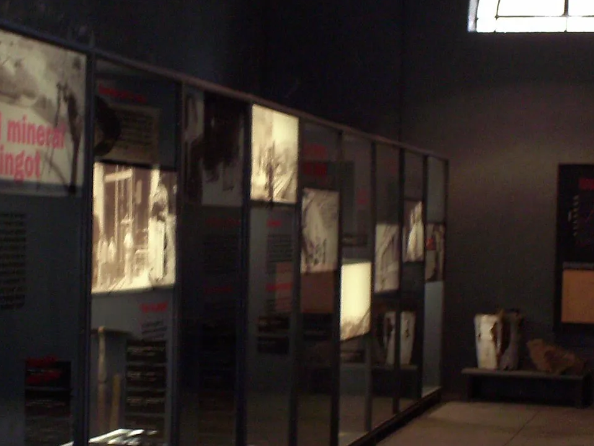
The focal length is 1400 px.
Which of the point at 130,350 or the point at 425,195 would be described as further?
the point at 425,195

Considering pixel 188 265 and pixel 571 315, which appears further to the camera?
pixel 571 315

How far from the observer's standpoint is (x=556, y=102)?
13.1 meters

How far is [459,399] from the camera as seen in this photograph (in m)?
13.2

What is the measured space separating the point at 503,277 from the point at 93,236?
8.49 meters

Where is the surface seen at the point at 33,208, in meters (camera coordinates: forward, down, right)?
(4.99, -0.05, -0.94)

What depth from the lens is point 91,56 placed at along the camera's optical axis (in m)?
5.04

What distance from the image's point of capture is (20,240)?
4833 millimetres

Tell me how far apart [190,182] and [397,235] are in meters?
4.64

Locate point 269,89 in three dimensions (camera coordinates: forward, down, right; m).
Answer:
(13.81, -1.32, -0.27)

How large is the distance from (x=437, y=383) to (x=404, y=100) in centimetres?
276

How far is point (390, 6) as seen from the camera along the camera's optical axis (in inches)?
533

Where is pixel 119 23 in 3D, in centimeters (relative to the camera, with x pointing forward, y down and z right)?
(992, -142, -126)

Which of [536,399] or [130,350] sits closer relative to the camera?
[130,350]

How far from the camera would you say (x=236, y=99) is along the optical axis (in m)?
6.72

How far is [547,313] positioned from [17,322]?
8.84m

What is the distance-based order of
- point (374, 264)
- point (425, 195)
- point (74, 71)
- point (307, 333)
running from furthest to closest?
point (425, 195) > point (374, 264) > point (307, 333) > point (74, 71)

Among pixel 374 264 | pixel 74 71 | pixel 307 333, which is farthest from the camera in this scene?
pixel 374 264

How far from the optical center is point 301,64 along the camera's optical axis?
13.8m

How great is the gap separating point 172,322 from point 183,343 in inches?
6.8

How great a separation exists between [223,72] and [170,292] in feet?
22.4

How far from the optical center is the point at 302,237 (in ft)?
26.0

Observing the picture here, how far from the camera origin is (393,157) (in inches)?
412
